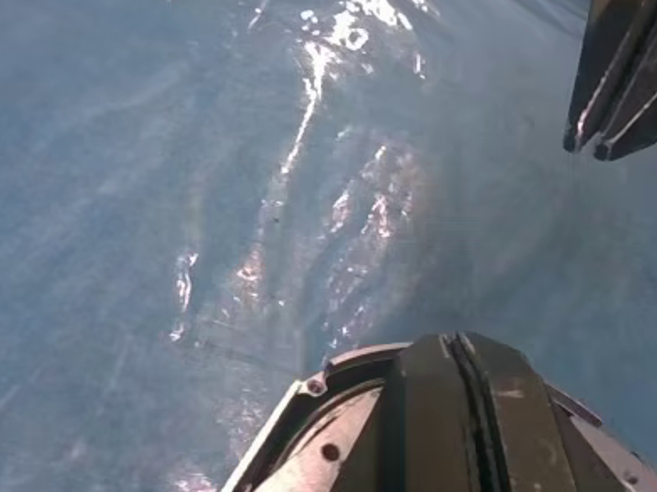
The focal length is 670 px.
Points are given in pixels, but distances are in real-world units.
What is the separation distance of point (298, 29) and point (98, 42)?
93 millimetres

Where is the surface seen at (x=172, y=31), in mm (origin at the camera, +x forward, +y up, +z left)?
(263, 82, 59)

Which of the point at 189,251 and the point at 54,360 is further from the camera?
the point at 189,251

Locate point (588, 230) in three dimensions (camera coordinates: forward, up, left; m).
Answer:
(0.260, 0.006, -0.106)

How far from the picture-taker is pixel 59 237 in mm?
170

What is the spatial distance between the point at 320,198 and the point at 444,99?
11.0 cm

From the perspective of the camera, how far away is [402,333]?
0.602 feet

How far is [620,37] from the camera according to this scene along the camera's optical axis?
119 mm

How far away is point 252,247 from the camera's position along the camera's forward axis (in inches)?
7.46

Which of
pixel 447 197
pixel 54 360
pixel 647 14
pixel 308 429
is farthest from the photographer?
pixel 447 197

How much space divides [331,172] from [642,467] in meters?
0.153

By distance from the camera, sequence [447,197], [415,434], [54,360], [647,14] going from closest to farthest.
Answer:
[415,434]
[647,14]
[54,360]
[447,197]

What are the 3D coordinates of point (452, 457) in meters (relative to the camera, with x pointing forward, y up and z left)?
(0.067, -0.022, -0.013)

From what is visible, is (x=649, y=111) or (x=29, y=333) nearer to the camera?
(x=649, y=111)

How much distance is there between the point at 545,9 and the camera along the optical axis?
0.441 meters

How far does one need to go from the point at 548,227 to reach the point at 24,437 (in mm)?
194

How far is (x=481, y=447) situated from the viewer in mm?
69

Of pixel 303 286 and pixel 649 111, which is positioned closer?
pixel 649 111

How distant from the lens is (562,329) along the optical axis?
208 mm

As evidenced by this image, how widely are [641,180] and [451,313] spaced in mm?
172

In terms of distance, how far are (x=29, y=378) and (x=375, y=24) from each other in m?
0.252

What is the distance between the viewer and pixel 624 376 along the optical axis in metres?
0.201

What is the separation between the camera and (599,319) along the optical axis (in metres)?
0.219
